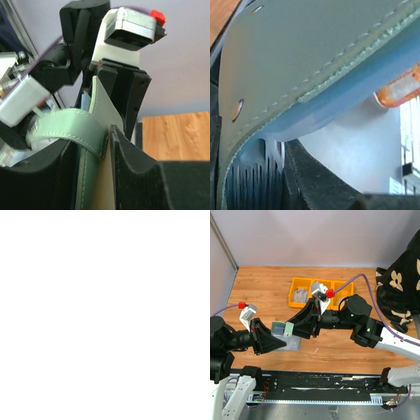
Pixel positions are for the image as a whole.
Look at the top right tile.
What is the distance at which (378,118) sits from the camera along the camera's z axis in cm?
91.6

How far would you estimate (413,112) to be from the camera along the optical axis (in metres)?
1.055

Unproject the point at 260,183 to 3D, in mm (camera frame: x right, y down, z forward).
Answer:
(-15, 21, 100)

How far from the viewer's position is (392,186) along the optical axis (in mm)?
825

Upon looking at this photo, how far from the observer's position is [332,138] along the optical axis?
758 mm

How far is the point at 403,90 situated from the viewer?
2.934 ft

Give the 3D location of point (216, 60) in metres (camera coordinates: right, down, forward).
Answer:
(-0.177, -0.079, 0.629)

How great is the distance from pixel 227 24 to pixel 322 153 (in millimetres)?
317

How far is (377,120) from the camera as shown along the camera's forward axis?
0.909 m

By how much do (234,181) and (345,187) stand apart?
3.1cm

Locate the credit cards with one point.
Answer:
(303,50)

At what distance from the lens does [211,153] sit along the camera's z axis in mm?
99

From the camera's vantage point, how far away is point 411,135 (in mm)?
981
